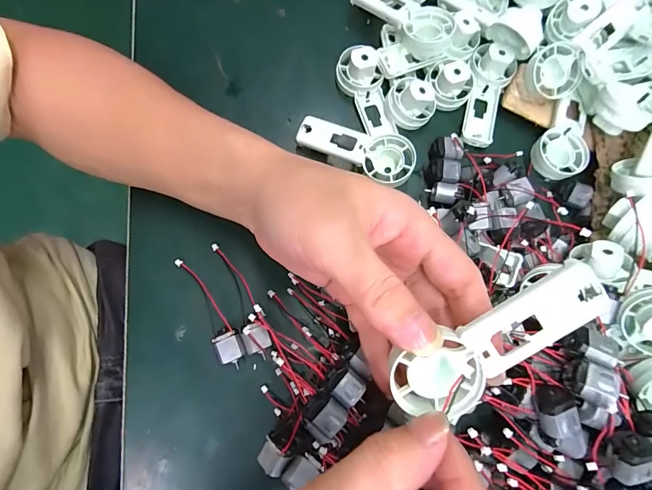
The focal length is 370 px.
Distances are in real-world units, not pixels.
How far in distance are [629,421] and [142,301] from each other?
312 millimetres

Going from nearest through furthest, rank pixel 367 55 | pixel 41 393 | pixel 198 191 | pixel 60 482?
pixel 198 191, pixel 367 55, pixel 41 393, pixel 60 482

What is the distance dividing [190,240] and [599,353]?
26.8cm

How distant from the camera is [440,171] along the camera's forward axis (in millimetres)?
285

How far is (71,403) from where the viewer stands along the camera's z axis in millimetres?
336

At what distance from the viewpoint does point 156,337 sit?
0.26m

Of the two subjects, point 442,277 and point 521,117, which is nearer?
point 442,277

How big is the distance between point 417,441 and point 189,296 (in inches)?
7.63

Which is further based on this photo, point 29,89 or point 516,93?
point 516,93

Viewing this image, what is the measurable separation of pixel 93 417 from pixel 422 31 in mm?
461

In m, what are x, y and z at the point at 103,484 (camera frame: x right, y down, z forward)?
(-0.228, 0.245, 0.375)

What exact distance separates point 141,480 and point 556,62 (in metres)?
0.43

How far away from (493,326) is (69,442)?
15.35 inches

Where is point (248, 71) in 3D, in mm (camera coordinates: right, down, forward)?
(-71, -161, 340)

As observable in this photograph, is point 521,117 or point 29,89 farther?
point 521,117

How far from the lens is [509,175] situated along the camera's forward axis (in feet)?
0.92

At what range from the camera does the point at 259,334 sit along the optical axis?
25.5 centimetres

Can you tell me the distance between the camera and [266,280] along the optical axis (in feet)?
0.91

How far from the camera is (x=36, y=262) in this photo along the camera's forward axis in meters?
0.38

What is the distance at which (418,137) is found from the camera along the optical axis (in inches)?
12.24

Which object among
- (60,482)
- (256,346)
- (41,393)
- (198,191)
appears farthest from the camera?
(60,482)

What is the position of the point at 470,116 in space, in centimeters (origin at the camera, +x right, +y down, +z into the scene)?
(12.3, -10.9, 31.0)

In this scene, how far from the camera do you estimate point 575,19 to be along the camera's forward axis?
0.918ft
